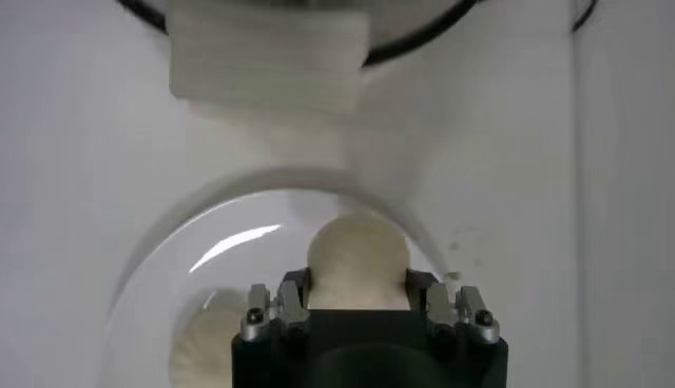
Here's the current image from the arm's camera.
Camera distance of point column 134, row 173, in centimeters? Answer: Roughly 34.1 centimeters.
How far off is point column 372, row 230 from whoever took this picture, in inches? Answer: Roughly 8.9 inches.
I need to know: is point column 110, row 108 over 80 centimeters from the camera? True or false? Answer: False.
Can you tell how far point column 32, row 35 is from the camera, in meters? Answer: Roughly 0.333 meters.
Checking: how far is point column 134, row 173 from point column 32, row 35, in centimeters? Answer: Roughly 16.3 centimeters.
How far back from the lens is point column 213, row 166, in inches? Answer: Roughly 13.8 inches.
